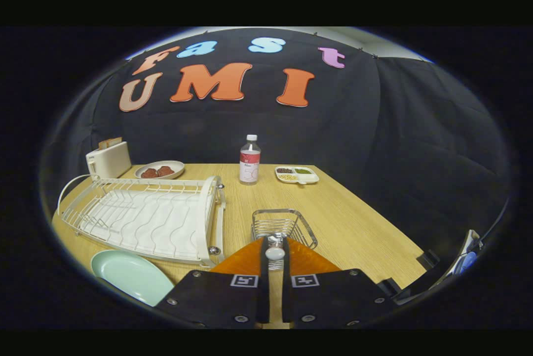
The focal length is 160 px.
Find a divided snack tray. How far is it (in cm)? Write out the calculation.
Location: (304, 178)
Edges: (275, 172), (318, 177)
Apparent size = sqrt((318 - 275)^2 + (177 - 172)^2) = 43 px
Physical size ≈ 16.6 cm
Depth = focal length * physical size / apparent size = 160 * 16.6 / 43 = 61.8 cm
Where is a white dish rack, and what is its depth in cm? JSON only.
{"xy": [146, 216], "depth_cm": 29.3}
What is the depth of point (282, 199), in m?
0.448
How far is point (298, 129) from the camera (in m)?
0.741
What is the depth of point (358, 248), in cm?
27.3
